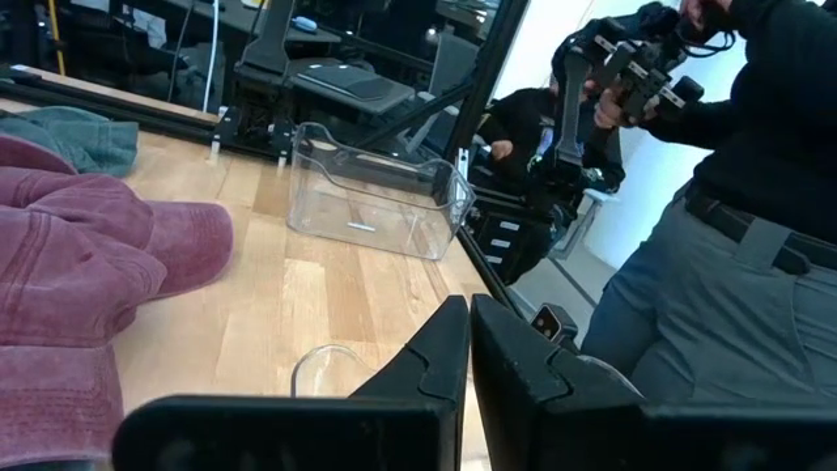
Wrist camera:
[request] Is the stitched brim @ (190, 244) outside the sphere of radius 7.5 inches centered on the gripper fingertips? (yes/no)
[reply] yes
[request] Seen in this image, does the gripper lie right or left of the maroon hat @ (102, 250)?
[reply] right
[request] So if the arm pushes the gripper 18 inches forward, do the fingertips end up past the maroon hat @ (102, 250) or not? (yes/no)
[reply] yes
